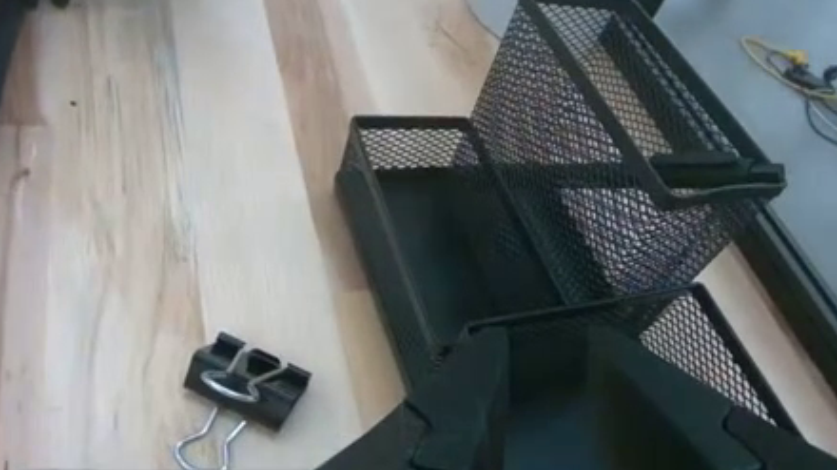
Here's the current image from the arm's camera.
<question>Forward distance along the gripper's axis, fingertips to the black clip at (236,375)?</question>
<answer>Close to 63 mm.</answer>
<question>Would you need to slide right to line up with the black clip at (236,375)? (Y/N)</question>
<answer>N.</answer>
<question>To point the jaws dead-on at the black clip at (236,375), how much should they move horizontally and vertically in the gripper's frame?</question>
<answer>Go 87 mm to the left and 47 mm down.</answer>
